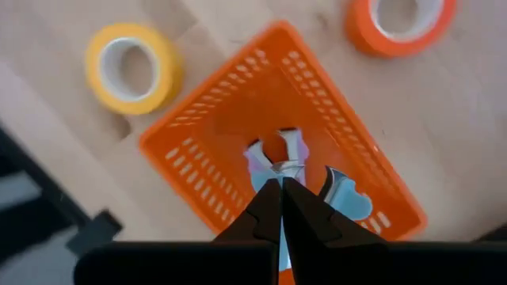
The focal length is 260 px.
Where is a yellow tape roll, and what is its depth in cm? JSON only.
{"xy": [120, 36], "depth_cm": 17.4}
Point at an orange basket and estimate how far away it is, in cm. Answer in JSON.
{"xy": [270, 92], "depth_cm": 20.1}
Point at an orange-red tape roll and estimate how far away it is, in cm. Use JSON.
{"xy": [379, 43], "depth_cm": 16.6}
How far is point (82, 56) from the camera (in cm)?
20.8
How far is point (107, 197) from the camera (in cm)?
23.7
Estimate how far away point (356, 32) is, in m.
0.17
